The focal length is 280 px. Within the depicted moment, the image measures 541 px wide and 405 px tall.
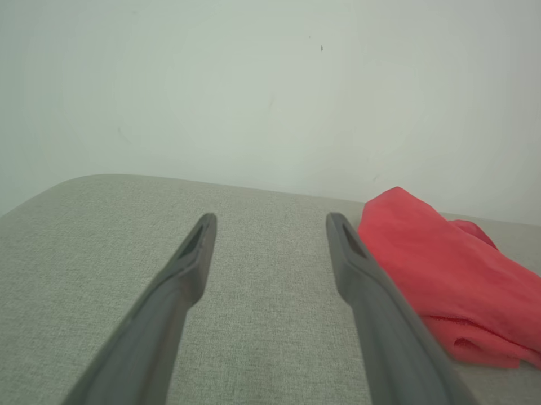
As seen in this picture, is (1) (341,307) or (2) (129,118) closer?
(1) (341,307)

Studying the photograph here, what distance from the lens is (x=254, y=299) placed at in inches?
9.52

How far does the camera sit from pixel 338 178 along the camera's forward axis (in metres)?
0.624

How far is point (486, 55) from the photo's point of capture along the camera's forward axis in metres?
0.518

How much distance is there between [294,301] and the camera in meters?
0.245

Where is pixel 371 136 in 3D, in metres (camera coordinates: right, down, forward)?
(0.217, -0.141, 0.585)

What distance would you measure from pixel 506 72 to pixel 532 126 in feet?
0.469

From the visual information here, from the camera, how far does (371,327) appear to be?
69 millimetres

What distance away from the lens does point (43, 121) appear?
561 millimetres

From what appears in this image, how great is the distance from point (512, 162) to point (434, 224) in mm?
537

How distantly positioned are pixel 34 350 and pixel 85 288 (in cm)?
5.7

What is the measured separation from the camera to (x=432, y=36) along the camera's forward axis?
1.654 ft

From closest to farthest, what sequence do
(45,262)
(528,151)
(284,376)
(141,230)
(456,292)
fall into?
(284,376)
(456,292)
(45,262)
(141,230)
(528,151)

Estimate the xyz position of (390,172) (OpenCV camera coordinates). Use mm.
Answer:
(272, -68, 620)

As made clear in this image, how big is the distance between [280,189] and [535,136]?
0.580 metres

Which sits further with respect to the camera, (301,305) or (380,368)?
(301,305)

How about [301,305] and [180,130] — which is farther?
[180,130]

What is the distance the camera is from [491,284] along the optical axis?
22.6cm

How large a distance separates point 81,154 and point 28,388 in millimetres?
556

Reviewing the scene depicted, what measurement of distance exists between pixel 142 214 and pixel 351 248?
311 millimetres

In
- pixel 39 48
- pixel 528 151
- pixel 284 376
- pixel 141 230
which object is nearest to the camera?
pixel 284 376

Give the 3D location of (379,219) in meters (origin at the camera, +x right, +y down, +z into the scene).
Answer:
(0.113, 0.018, 0.286)

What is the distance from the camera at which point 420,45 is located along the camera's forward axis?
510mm
